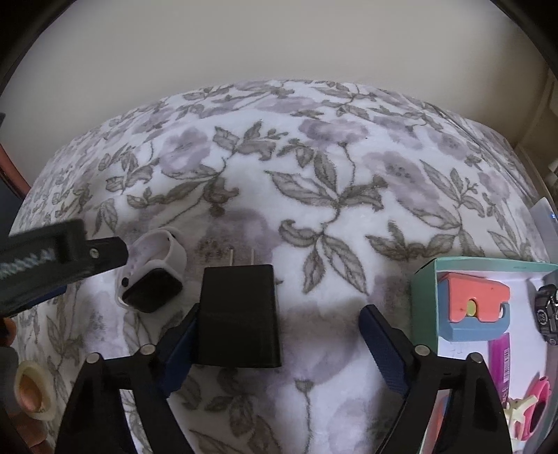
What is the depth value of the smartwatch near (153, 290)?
about 108 mm
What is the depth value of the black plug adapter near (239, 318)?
about 97 mm
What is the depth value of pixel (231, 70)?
about 259 mm
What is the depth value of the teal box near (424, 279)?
about 100 mm
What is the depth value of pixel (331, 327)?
about 113 mm
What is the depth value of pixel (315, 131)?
about 187 mm
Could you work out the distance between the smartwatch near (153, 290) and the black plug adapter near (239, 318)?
about 57 mm
